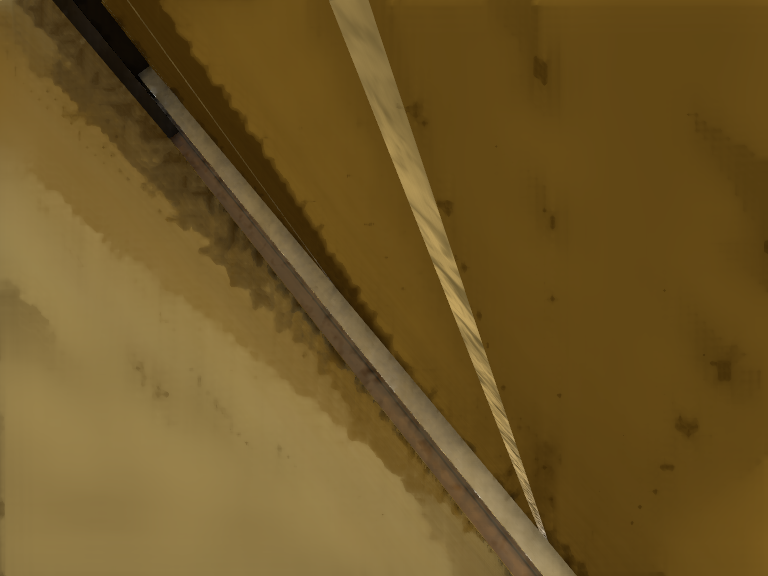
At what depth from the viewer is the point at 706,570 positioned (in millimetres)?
285

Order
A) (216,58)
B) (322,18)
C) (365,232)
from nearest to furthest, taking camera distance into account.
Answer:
(322,18) → (365,232) → (216,58)

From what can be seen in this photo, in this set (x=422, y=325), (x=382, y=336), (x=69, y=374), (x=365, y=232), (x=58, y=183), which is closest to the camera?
(x=69, y=374)

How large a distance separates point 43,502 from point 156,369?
0.096 m

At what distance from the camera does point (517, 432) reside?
0.523 m

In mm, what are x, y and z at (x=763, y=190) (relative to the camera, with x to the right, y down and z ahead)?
(50, -13, 91)

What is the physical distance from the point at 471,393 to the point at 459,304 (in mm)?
285

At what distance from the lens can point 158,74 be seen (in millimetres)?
2119

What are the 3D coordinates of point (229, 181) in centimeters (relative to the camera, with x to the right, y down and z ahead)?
(-43.8, -30.2, 196.4)

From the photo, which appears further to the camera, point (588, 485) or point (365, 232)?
point (365, 232)

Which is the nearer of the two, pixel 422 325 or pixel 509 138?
pixel 509 138

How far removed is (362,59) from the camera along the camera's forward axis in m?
0.203

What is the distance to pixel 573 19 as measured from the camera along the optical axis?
0.100m

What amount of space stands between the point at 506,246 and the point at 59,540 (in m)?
0.150

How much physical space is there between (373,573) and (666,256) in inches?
6.75

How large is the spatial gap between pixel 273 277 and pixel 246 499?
4.622 ft

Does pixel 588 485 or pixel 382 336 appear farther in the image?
pixel 382 336

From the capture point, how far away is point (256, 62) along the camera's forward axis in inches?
14.61

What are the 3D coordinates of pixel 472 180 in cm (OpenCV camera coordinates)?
(2.5, -3.0, 19.3)

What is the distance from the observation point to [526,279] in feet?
0.706

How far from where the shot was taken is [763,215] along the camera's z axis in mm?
94

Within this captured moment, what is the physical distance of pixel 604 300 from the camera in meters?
0.169

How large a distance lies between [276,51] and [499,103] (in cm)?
18.8
